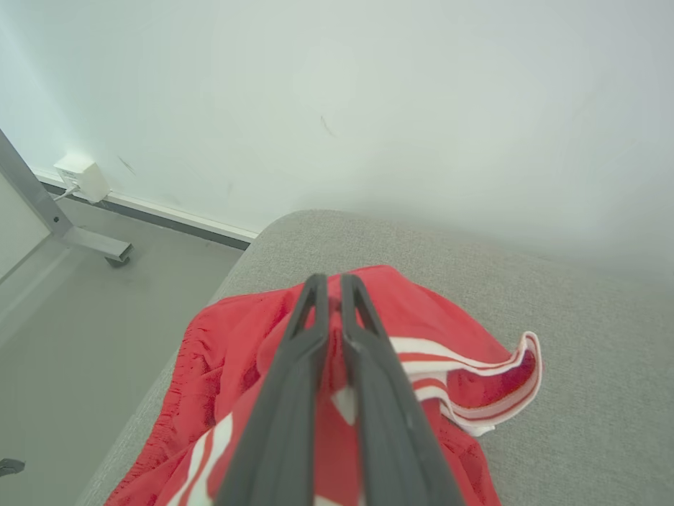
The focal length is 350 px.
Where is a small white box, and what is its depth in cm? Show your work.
Pixel: (83, 176)
Opposite edges: (69, 154), (95, 202)
Apparent span = √((95 − 69)² + (202 − 154)²) = 55 px
Real span ≈ 11.2 cm
Depth = focal length × real span ÷ apparent span = 350 × 11.2 ÷ 55 = 71.3 cm
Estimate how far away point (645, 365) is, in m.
0.303
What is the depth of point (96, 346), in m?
0.674
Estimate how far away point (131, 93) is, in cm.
56.2
